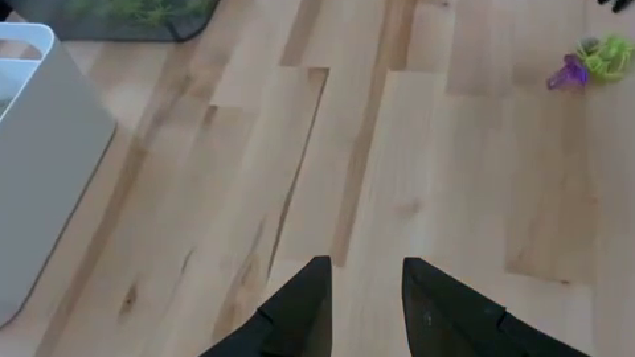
Okay, the surface at (110, 131) versus the surface at (515, 188): which one's closer to the camera? Answer in JSON.
Answer: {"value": "surface at (515, 188)"}
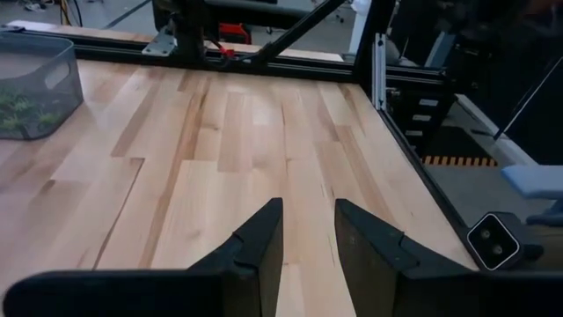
Okay, the surface at (505, 128) versus the surface at (163, 240): which one's closer to the camera? Answer in JSON.
Answer: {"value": "surface at (163, 240)"}
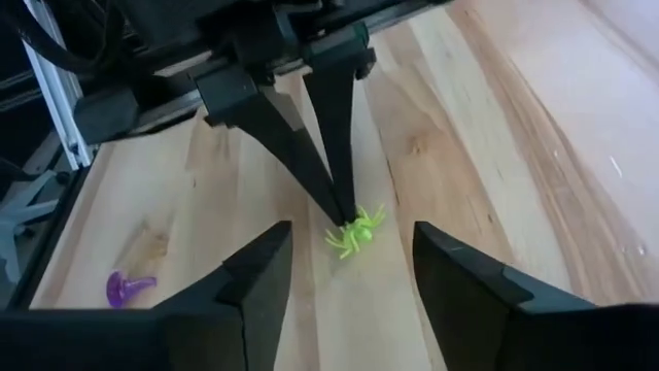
Okay, the surface at (119, 251) versus the surface at (533, 102): which one's closer to the camera? Answer in JSON.
Answer: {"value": "surface at (533, 102)"}
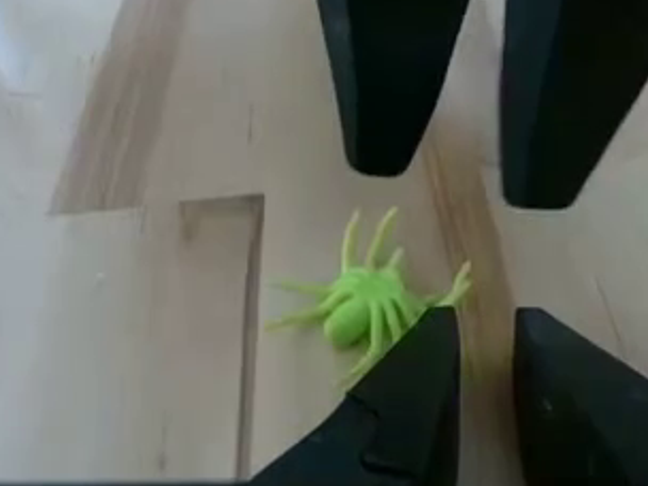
Okay, the surface at (646, 286) versus the surface at (1, 169): which one's closer to the camera? Answer in JSON.
Answer: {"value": "surface at (646, 286)"}
